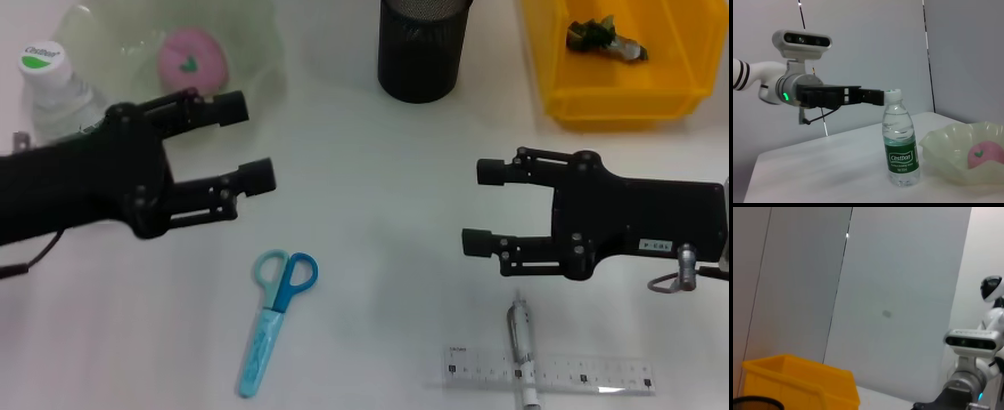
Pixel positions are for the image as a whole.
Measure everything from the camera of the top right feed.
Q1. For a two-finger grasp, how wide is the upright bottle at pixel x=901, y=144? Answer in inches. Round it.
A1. 2 inches

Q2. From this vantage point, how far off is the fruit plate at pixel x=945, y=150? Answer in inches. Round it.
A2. 22 inches

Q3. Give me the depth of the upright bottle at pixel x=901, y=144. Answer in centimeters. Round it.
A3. 46 centimeters

